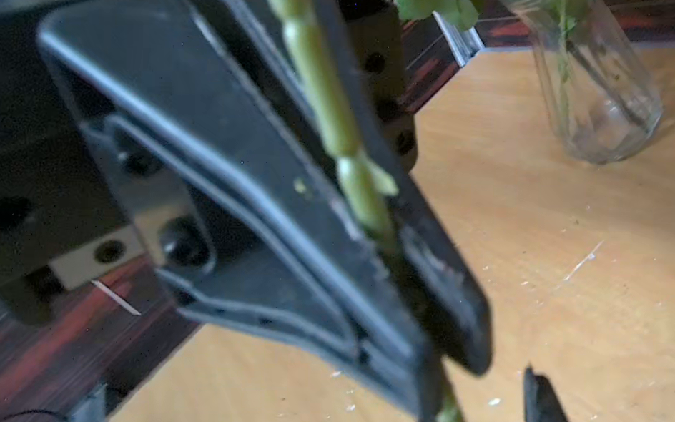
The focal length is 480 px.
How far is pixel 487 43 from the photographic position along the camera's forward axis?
789 millimetres

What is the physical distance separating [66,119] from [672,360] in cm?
32.9

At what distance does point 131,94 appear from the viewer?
8.6cm

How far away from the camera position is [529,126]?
0.55 meters

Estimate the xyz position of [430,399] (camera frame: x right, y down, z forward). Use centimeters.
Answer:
(1.5, 2.6, 7.5)

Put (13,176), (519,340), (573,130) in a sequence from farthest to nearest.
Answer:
(573,130) → (519,340) → (13,176)

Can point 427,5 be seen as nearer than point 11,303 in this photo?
No

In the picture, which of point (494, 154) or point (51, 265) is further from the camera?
point (494, 154)

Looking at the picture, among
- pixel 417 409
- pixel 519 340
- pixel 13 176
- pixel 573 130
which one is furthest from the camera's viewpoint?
pixel 573 130

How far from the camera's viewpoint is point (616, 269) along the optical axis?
0.34 m

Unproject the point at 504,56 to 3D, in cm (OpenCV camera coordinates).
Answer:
(26.6, -23.1, 71.5)

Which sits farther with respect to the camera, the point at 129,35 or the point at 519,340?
the point at 519,340

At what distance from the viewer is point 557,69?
38.9 cm

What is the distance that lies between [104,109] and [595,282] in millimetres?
356

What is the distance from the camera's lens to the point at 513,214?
46.4 centimetres

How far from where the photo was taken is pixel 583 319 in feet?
1.11

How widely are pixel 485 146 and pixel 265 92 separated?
530 millimetres

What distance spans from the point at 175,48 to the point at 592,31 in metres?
0.38

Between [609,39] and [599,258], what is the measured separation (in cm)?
17.8

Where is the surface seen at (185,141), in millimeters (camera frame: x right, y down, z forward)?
(-22, -11, 83)

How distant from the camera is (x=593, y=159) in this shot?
422 millimetres

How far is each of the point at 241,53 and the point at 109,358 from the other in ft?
2.49

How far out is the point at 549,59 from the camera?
388 millimetres
